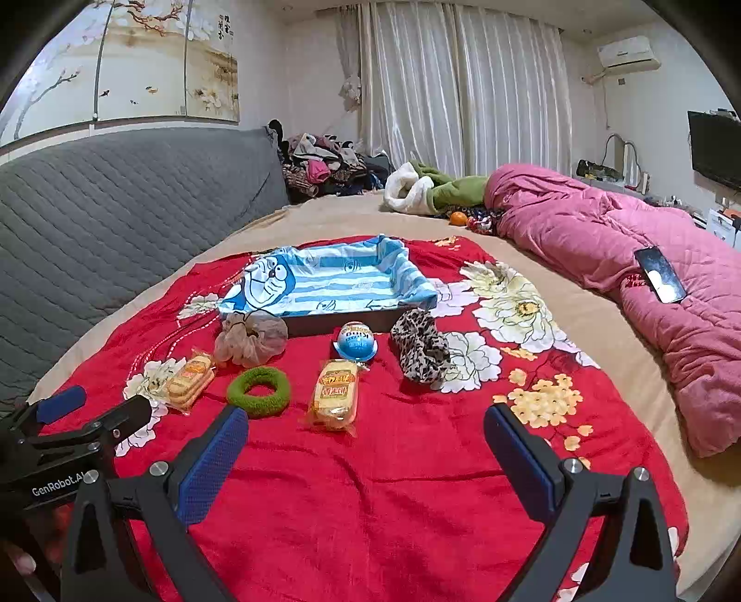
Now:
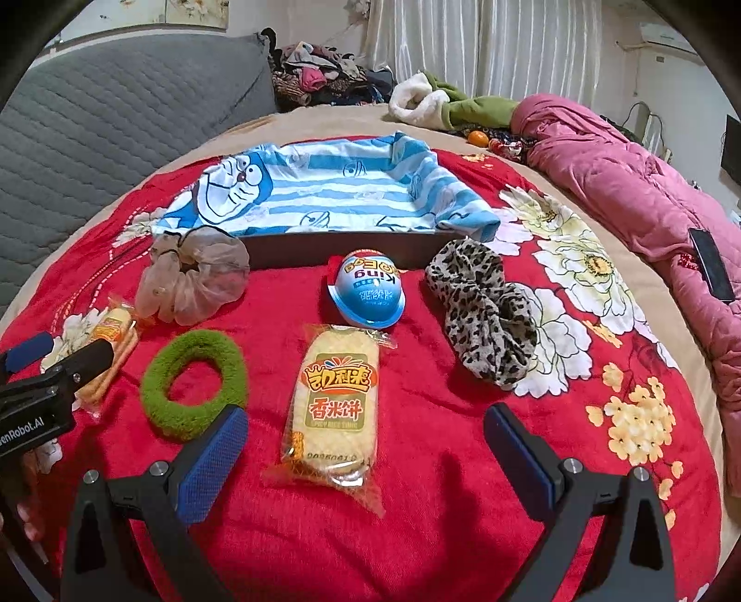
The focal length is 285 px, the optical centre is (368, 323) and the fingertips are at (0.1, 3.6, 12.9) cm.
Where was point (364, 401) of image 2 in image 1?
[348, 387]
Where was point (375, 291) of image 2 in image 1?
[357, 342]
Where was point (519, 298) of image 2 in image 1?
[436, 337]
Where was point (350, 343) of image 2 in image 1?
[343, 366]
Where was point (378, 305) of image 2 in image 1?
[359, 349]
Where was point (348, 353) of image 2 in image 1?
[341, 369]
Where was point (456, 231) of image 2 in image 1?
[409, 305]
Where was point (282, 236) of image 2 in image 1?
[306, 317]
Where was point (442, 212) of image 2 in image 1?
[405, 294]
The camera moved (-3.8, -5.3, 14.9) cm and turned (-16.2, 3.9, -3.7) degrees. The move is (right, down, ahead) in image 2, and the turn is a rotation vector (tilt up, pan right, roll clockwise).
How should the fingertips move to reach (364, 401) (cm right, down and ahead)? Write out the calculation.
Match in image 1: (348, 387)
Lens distortion: small
Corrected for the turn = (348, 387) rotated by (16.2, -3.9, 3.7) degrees = (327, 304)
Shift in y = 304 − 401 = -97 px
Pixels from centre = 304 − 323 = -19 px
Depth = (focal length × move down − pixels from centre × move ahead) ÷ shift = (285 × (-5.3) − (-19) × 14.9) ÷ (-97) = (-1510.5 − (-283.1)) ÷ (-97) = -1227.4 ÷ (-97) = 12.7 cm
Right of the camera = (x − centre x) × depth ÷ focal length = (364 − 368) × 12.7 ÷ 285 = -0.2 cm
Down from the camera = (y − centre y) × depth ÷ focal length = (401 − 323) × 12.7 ÷ 285 = 3.5 cm
From the fingertips = (right, down, depth) − fingertips = (-0.2, 3.5, 12.7) − (0.1, 3.6, 12.9) = (-0.3, -0.1, -0.2) cm
Would the fingertips close on that exact spot? yes
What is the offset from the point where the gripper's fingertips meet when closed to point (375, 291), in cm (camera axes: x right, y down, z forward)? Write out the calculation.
Match in image 1: (357, 342)
Lens distortion: small
Corrected for the turn = (357, 342) rotated by (16.2, -3.9, 3.7) degrees = (338, 259)
Shift in x = 338 − 375 = -37 px
Pixels from centre = 338 − 368 = -30 px
Depth = (focal length × move right − pixels from centre × move ahead) ÷ shift = (285 × (-3.8) − (-30) × 14.9) ÷ (-37) = (-1083 − (-447)) ÷ (-37) = -636 ÷ (-37) = 17.2 cm
Right of the camera = (x − centre x) × depth ÷ focal length = (375 − 368) × 17.2 ÷ 285 = 0.4 cm
Down from the camera = (y − centre y) × depth ÷ focal length = (291 − 323) × 17.2 ÷ 285 = -1.9 cm
From the fingertips = (right, down, depth) − fingertips = (0.4, -1.9, 17.2) − (0.1, 3.6, 12.9) = (0.3, -5.5, 4.3) cm
Would the fingertips close on that exact spot? no
